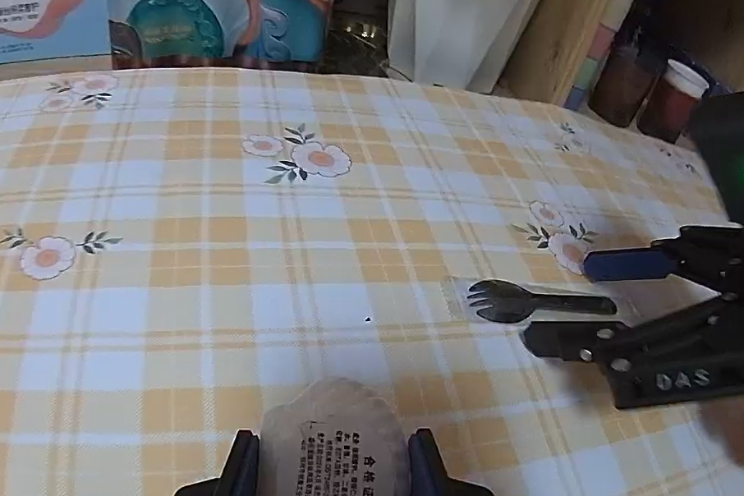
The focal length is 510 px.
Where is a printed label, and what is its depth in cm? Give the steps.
Position in the image: (332, 489)
Endpoints: (277, 477), (394, 477)
Size in the image = 394 - 277 = 117 px
True size ≈ 2.9 cm
Depth = focal length · true size / size in the image = 510 · 2.9 / 117 = 12.6 cm
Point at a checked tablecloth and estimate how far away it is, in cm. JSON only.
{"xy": [89, 342], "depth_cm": 20.2}
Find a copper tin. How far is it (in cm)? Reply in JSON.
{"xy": [224, 1], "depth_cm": 35.4}
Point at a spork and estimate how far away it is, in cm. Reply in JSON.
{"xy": [540, 305], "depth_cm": 26.1}
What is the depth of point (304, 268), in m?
0.251
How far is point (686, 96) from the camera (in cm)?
49.4
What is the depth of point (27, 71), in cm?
40.2
